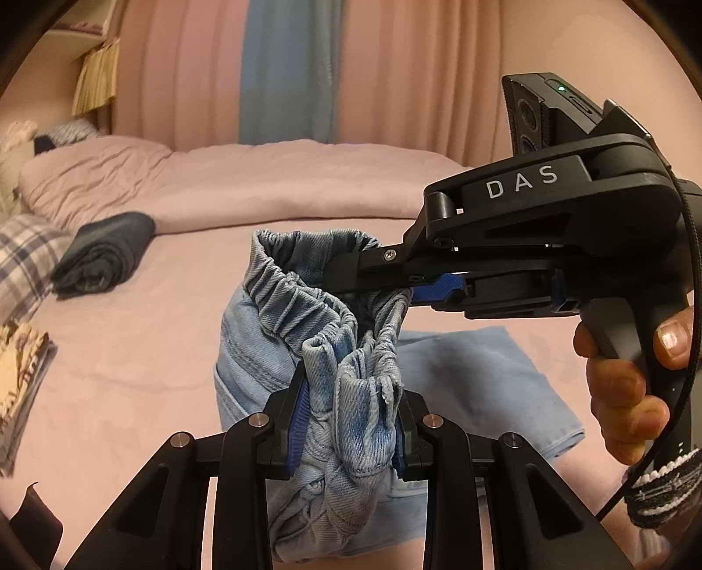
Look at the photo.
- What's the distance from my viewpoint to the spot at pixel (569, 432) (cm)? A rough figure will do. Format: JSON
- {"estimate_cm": 18}
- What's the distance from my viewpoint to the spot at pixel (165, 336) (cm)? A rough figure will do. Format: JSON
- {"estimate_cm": 26}
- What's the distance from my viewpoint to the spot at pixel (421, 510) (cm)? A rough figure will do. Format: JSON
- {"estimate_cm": 14}
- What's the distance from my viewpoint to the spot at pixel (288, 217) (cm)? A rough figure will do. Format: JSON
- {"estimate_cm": 54}
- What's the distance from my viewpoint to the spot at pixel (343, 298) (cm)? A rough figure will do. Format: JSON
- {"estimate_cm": 12}
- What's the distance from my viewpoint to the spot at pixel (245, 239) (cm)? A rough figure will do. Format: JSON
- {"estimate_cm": 47}
